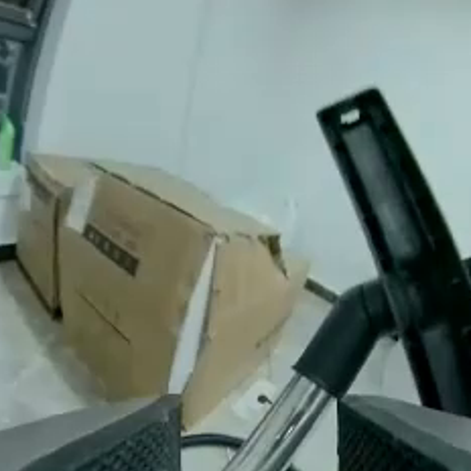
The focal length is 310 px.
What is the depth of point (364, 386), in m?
1.422
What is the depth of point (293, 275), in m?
1.151
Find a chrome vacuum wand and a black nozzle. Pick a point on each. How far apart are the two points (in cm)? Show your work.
Chrome vacuum wand: pixel (279, 421), depth ≈ 16.7 cm
Black nozzle: pixel (402, 250), depth ≈ 16.8 cm
Difference in the image plane ≈ 12.4 cm
Depth difference = 16.8 - 16.7 = 0.1 cm
Straight-line distance = √(difference in the image plane² + depth difference²) = √(12.4² + 0.1²) = 12.4 cm
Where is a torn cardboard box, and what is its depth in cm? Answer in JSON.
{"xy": [141, 275], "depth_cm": 68.0}
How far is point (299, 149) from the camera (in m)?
2.130
